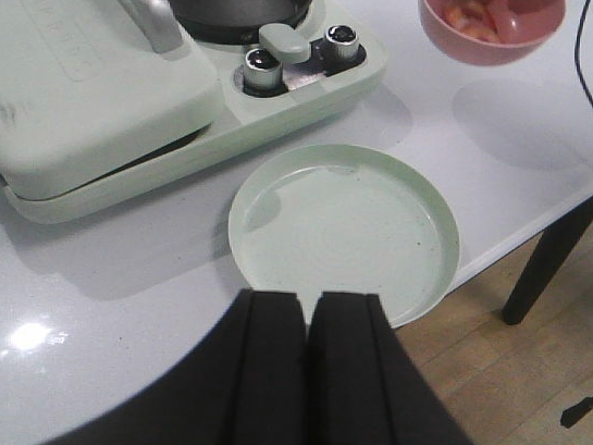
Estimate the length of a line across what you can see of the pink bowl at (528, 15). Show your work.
True size ≈ 12.3 cm
Edge pixels: (421, 18), (563, 18)
Apparent size = 563 - 421 = 142 px
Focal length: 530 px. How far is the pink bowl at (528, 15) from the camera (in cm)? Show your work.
Distance from the camera = focal length × true size / apparent size = 530 × 12.3 / 142 = 45.9 cm
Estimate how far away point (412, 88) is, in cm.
57.5
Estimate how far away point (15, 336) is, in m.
0.369
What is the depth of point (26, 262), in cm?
40.5
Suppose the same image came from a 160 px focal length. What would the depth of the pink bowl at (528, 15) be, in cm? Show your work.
Distance from the camera = focal length × true size / apparent size = 160 × 12.3 / 142 = 13.9 cm
